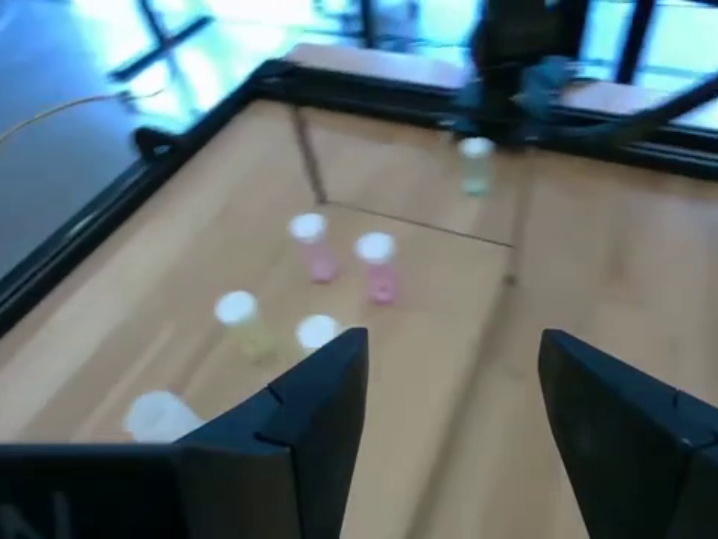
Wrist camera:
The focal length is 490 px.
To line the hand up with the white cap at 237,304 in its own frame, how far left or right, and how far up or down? Move 13.2 cm left and 8.1 cm down.
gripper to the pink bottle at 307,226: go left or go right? From what I can see, left.
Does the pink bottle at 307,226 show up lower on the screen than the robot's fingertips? No.
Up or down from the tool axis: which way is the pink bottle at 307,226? Move down.
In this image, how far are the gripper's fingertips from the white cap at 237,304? Approximately 26.4 cm.
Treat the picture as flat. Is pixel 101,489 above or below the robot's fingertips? In the picture, pixel 101,489 is below the robot's fingertips.
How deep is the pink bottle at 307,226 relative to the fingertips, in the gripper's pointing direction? Around 27.6 cm forward.
